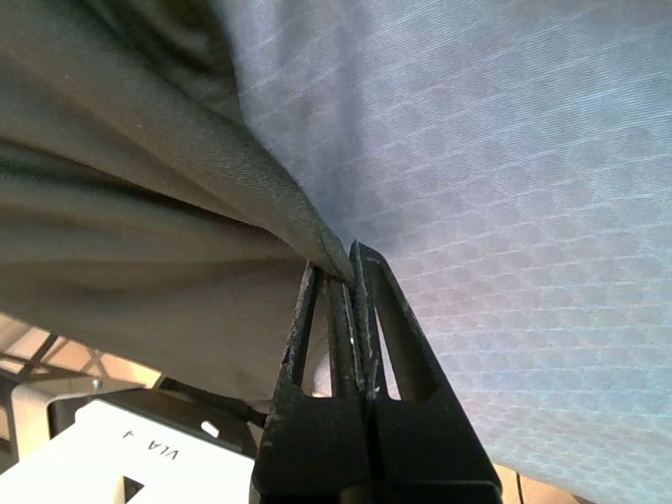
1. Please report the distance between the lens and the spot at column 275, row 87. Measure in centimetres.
Its depth is about 12 centimetres.
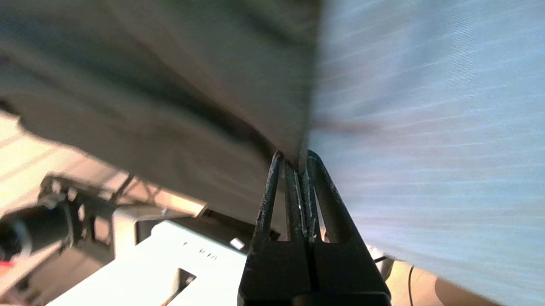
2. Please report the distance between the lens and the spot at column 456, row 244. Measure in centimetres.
Its depth is about 14 centimetres.
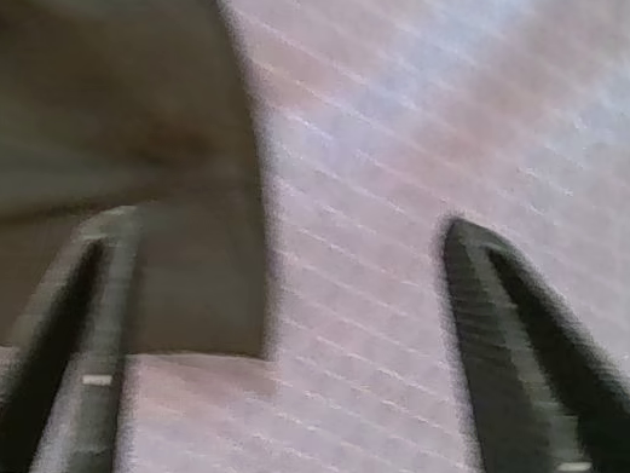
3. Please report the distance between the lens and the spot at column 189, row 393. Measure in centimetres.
Its depth is about 19 centimetres.
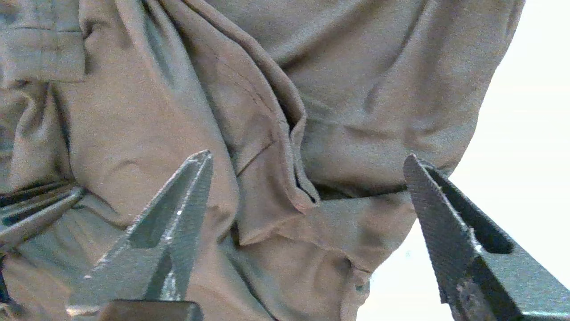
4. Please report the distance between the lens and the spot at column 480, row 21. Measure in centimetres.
Its depth is about 13 centimetres.
